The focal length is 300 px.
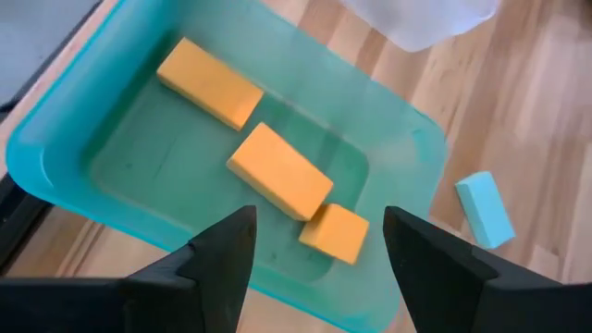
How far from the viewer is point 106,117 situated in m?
0.170

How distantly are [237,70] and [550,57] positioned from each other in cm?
35.0

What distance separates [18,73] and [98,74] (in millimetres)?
75

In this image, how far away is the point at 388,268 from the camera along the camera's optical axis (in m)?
0.174

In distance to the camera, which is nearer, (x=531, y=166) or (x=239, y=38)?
(x=239, y=38)

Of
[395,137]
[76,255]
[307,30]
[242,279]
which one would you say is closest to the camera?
[242,279]

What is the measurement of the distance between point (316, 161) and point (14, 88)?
0.616ft

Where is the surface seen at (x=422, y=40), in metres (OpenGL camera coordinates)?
(0.102, 0.106, -0.246)

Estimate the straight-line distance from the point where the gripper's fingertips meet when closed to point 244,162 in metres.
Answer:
0.079

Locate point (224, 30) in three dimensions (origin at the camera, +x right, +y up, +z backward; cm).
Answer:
(-4.5, 8.5, -18.3)

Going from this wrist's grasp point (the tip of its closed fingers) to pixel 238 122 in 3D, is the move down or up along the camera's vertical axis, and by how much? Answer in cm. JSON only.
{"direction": "up", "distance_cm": 4.9}

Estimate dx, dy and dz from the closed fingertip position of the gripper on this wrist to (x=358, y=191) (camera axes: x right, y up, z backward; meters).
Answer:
(0.036, 0.003, -0.119)

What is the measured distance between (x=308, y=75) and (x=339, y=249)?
11.2 centimetres

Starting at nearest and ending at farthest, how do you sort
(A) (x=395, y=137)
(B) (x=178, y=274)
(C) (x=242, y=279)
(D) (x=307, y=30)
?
(B) (x=178, y=274) → (C) (x=242, y=279) → (A) (x=395, y=137) → (D) (x=307, y=30)

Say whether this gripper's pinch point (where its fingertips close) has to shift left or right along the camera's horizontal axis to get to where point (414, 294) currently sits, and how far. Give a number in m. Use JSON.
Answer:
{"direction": "right", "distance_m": 0.023}

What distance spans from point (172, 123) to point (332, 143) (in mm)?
113

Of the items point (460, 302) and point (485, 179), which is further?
point (485, 179)

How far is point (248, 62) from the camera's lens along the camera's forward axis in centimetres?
20.1

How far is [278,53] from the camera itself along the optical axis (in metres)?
0.183

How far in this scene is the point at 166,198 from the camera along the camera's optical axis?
0.604 ft

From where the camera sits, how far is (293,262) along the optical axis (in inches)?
8.05

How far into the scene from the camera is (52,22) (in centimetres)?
18.0

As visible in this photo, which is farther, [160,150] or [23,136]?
[160,150]

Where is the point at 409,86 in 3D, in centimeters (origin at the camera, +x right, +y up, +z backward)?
(9.7, 7.2, -26.0)

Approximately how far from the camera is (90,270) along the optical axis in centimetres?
16.8

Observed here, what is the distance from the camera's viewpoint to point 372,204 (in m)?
0.218

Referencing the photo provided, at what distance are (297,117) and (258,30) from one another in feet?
0.226
